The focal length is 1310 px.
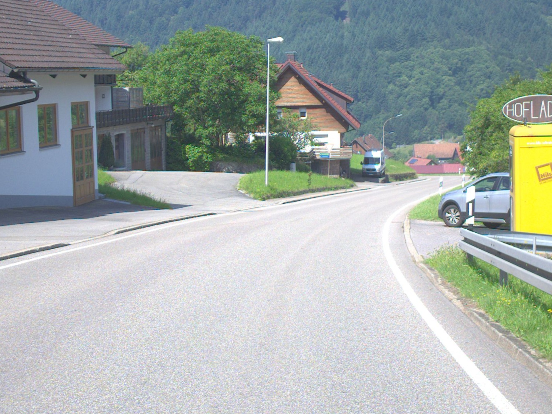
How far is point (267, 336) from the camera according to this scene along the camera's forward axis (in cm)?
1269

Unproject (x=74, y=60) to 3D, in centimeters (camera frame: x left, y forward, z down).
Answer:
(686, 4432, -495)

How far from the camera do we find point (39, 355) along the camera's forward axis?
36.5 ft

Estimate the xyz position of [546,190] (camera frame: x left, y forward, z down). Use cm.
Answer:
(-451, 2192, -27)

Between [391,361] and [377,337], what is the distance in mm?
1533

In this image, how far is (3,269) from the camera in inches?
803

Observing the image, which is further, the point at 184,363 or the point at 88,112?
the point at 88,112

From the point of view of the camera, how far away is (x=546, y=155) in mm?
21858

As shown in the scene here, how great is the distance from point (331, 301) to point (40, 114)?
28463 mm

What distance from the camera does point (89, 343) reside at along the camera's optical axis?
1193 centimetres

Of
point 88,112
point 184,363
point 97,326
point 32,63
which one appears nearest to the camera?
point 184,363

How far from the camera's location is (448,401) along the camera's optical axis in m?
9.14

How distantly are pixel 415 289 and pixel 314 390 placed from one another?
8675 mm

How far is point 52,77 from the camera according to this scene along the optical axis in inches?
1753

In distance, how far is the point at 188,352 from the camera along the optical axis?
11471 millimetres

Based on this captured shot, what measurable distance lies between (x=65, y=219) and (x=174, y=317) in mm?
23751

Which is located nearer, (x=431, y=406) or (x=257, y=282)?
(x=431, y=406)

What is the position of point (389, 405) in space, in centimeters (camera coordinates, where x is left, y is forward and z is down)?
(-78, 893, 135)

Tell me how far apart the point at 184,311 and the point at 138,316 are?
822 mm

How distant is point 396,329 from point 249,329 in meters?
1.51

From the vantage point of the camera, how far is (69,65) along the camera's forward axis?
42.9 meters

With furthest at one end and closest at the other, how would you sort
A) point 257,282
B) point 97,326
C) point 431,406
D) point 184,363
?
point 257,282 > point 97,326 > point 184,363 > point 431,406

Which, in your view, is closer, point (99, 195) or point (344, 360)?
point (344, 360)
